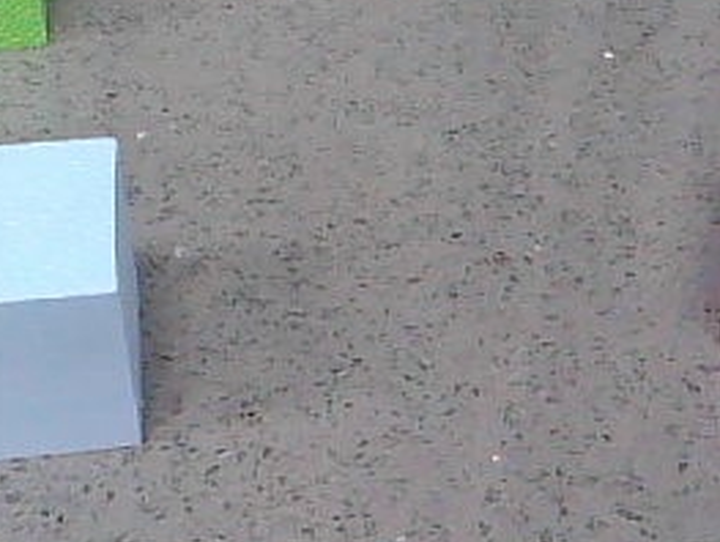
In this picture, how far from the camera is the spot at pixel (108, 173)? Round it. Say it as you would aloud. -> Thirty-five centimetres
How far does the camera sit from the spot at pixel (464, 507)? Round it. Say it as you would aloud. -> Thirty-five centimetres
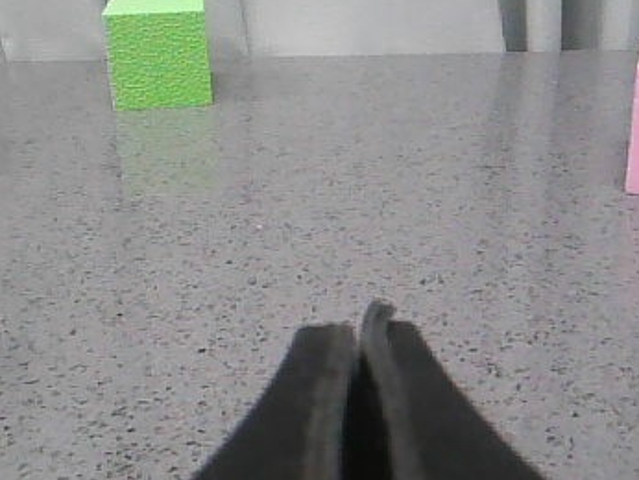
In this picture, how far from the camera is the spot at pixel (266, 211)? Round it. Say it as you would aloud. -> Forty-one centimetres
How far does the camera sit from the spot at pixel (277, 303)? Round it. Say it as you would aloud. -> Thirty-four centimetres
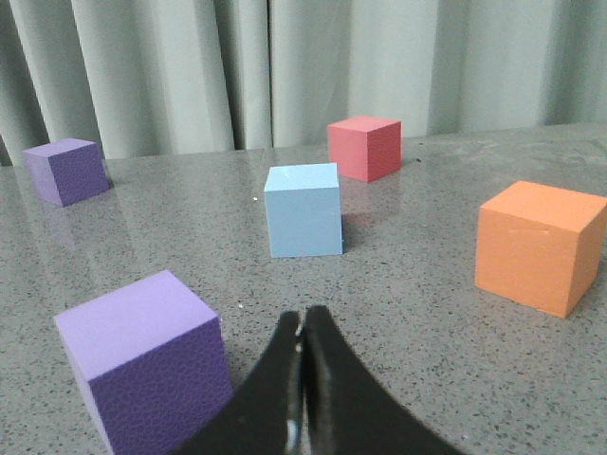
In this picture, how far from the camera is the spot at pixel (524, 350)? Round it. Say it as you would aloud. -> Twenty-seven centimetres
How far does the camera sit from the spot at pixel (370, 15)? Round it. Say it as you would aloud. -> Sixty-five centimetres
